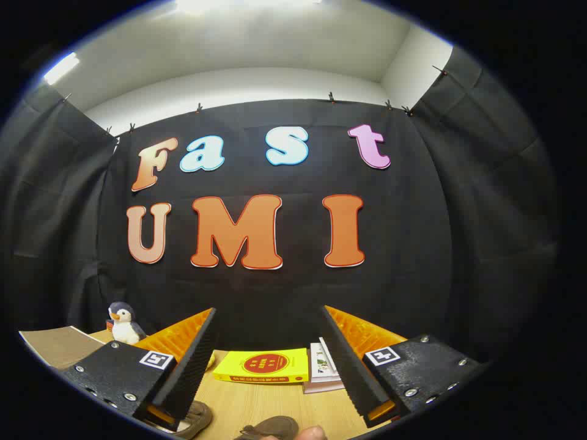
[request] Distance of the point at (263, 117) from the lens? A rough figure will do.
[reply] The depth is 93cm.
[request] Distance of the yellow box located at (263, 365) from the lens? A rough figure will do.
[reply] The depth is 42cm.
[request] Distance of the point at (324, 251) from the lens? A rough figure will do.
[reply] The depth is 77cm.
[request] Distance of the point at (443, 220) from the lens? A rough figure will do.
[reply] The depth is 82cm.
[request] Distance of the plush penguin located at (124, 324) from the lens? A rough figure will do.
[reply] The depth is 41cm.
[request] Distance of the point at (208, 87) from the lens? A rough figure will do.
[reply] The depth is 107cm.
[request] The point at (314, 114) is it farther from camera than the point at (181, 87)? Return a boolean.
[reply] false
